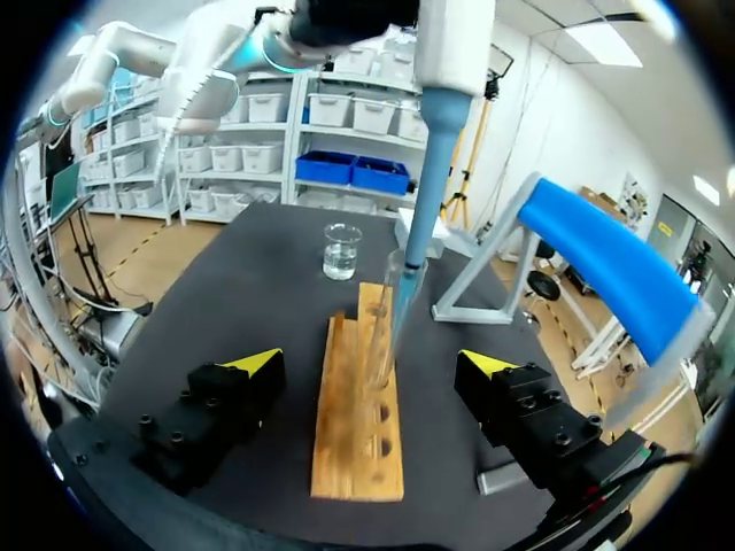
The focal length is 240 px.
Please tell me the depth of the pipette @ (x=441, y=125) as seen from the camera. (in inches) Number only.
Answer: 3.1
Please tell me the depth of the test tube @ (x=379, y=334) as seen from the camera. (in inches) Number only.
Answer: 5.9
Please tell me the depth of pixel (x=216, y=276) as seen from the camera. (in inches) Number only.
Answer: 14.8
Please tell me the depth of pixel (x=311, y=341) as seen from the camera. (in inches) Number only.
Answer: 12.4
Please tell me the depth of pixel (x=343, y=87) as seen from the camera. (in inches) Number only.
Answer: 65.5
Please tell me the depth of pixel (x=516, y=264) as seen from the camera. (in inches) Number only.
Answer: 96.1
